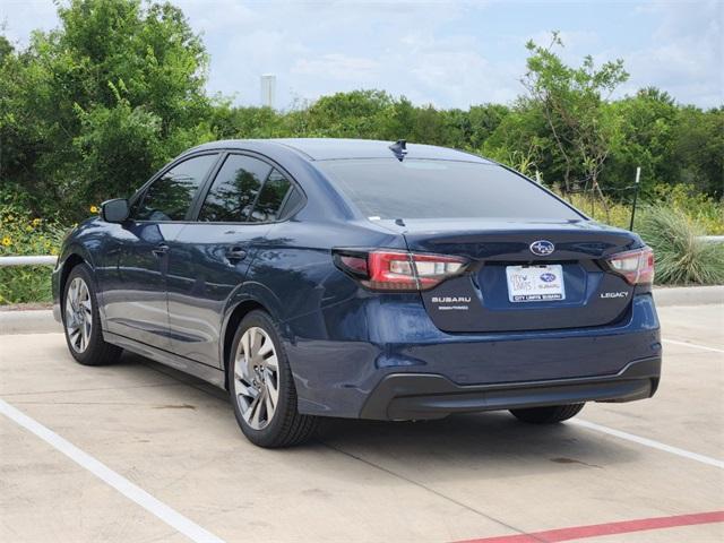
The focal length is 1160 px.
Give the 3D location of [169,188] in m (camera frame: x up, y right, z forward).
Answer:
(0.55, -1.28, 7.73)

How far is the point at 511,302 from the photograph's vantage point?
560 cm

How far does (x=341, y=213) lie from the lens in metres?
5.90

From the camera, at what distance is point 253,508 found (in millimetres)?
5105

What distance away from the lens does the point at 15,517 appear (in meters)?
4.94

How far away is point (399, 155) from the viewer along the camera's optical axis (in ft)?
22.2

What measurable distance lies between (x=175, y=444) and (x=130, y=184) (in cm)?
1420

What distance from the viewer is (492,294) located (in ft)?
18.3

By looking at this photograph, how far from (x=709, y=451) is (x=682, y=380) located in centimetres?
228

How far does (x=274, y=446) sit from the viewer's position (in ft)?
19.9

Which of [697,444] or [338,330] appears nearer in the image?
[338,330]

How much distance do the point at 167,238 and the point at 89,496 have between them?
7.66ft

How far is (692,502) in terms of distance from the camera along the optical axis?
5414mm

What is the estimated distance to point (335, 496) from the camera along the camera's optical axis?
17.5 feet

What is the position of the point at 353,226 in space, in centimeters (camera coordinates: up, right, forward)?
(22, -4, 571)

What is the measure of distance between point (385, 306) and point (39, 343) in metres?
5.14

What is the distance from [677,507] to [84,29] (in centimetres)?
1748

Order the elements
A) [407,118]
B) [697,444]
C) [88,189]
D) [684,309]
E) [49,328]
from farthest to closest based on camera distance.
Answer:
[407,118] > [88,189] > [684,309] > [49,328] > [697,444]

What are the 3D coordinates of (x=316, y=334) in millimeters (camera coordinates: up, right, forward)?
(-306, -223, 5656)

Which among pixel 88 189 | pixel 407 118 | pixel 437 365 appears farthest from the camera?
pixel 407 118

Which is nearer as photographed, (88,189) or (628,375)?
(628,375)

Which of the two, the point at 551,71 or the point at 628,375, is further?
the point at 551,71

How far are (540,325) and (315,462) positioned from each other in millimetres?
1346
